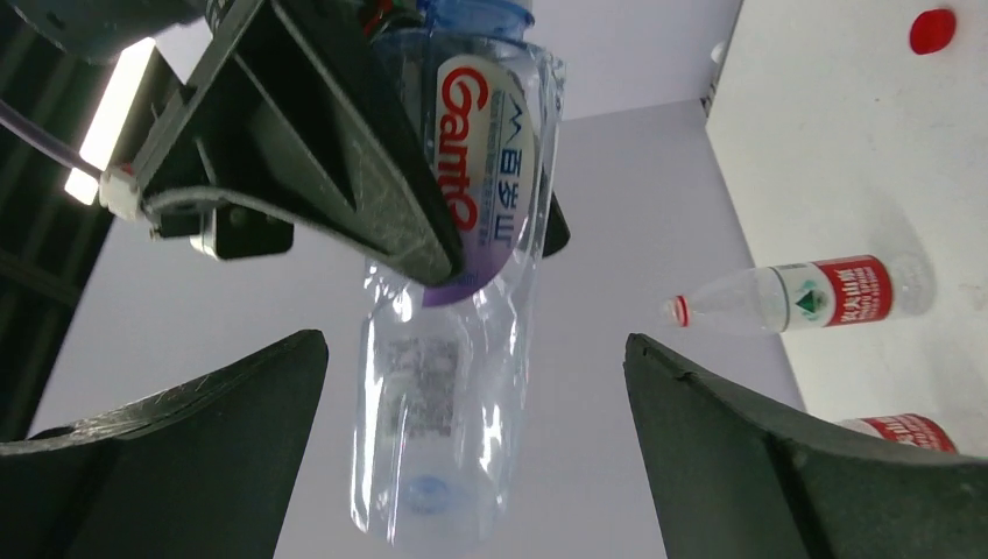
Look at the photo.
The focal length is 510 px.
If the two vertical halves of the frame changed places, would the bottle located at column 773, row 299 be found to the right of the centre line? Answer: no
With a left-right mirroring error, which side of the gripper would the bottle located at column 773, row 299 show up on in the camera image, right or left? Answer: left
